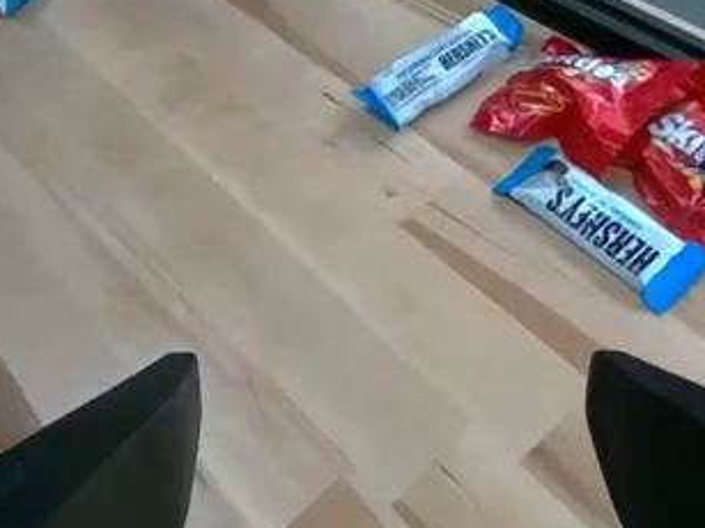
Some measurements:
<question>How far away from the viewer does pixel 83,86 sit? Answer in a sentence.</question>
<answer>Its depth is about 44.2 centimeters.</answer>
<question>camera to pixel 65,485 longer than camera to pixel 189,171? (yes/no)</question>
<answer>No</answer>
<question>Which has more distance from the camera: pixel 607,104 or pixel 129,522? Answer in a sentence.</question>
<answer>Pixel 607,104 sits farther back.</answer>
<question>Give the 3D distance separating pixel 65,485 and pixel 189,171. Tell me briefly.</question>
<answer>About 33.9 centimeters apart.</answer>
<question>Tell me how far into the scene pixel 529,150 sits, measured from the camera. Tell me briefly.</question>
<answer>Maybe 35.8 centimeters.</answer>
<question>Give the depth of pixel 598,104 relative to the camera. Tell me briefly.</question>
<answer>Estimated at 33.7 centimeters.</answer>
